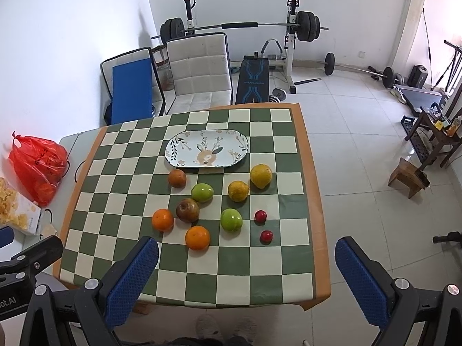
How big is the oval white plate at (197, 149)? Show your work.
True span ≈ 28.5 cm
Edge pixels: (165, 149), (248, 147)
Span in pixels = √((248 − 165)² + (149 − 147)²) = 83 px
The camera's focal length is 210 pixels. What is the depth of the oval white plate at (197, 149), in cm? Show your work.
Distance from the camera = focal length × true span ÷ span in pixels = 210 × 28.5 ÷ 83 = 72.1 cm
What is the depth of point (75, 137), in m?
0.82
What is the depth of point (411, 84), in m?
2.24
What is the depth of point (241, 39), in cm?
208.9
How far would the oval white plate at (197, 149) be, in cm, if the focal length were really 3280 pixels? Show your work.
Distance from the camera = focal length × true span ÷ span in pixels = 3280 × 28.5 ÷ 83 = 1126.3 cm
